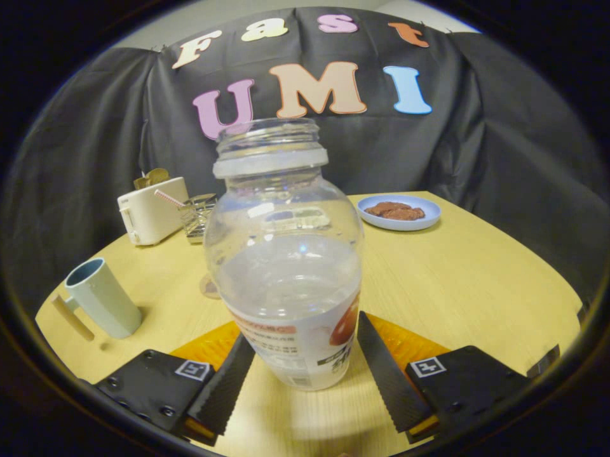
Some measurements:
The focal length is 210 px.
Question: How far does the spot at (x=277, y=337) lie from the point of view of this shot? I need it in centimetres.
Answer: Maybe 7.1 cm.

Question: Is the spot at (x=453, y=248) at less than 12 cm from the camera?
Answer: No.

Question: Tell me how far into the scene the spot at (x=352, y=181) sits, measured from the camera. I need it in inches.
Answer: Approximately 30.1 in.

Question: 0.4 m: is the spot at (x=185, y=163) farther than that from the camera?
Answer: Yes.

